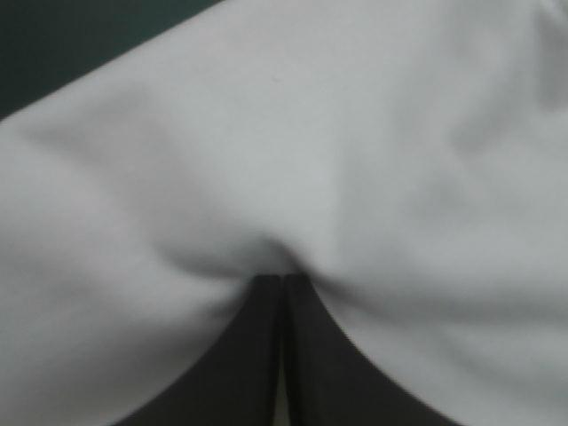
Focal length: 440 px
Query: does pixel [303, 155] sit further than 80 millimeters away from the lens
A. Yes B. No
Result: A.
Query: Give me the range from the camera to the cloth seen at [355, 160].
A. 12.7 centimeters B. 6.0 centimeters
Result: A.
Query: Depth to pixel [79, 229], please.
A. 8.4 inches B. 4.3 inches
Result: B.
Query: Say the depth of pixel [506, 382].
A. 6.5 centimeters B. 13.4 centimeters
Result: B.
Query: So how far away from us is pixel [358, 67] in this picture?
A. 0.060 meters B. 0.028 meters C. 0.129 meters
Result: C.
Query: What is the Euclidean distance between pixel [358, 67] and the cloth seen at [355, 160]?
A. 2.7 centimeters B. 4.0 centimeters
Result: A.
